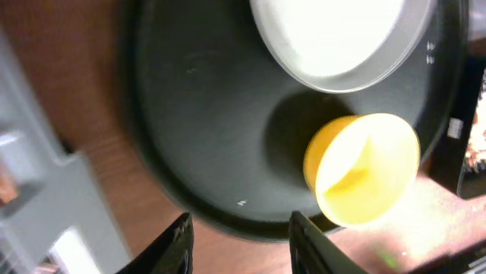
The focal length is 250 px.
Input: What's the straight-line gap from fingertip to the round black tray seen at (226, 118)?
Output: 153mm
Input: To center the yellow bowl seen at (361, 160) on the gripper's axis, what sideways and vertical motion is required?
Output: right 142mm / down 82mm
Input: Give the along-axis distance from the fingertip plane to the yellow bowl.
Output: 182mm
